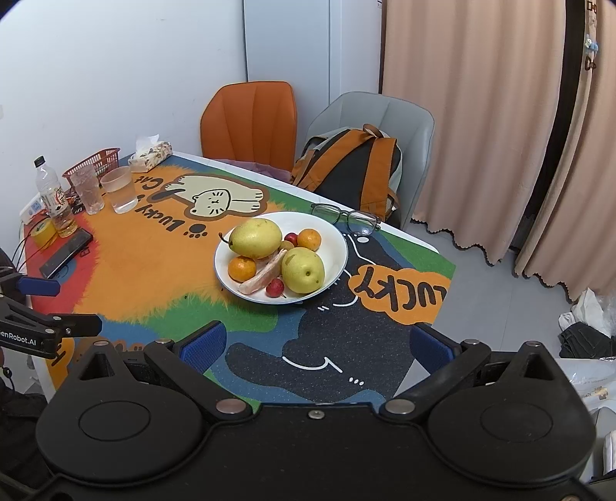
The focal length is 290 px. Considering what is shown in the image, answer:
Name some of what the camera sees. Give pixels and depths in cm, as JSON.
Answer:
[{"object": "cartoon-cat mat", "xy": [154, 270], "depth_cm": 45.8}, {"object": "backpack", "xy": [358, 170], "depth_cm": 78.7}]

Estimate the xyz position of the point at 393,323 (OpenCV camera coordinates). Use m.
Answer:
(0.108, 0.096, 0.383)

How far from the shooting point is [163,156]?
81.4 centimetres

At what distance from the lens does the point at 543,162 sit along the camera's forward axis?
1069 mm

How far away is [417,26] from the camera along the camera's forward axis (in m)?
1.029

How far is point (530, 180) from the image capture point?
1.119 metres

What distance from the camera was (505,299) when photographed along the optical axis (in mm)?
1317

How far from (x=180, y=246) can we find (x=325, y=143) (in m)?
0.593

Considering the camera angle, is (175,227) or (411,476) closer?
(411,476)

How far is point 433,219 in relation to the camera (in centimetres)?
166.4

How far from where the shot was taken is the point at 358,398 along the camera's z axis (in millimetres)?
303

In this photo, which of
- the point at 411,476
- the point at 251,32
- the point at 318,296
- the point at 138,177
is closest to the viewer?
the point at 411,476

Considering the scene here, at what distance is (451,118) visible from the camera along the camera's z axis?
1.248 m

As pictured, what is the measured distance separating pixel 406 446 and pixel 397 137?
895mm

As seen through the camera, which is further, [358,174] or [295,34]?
[295,34]

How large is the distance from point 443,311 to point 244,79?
1.540 meters

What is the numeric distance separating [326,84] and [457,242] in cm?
117.8

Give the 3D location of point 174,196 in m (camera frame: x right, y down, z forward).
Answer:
(-0.356, -0.145, 0.648)
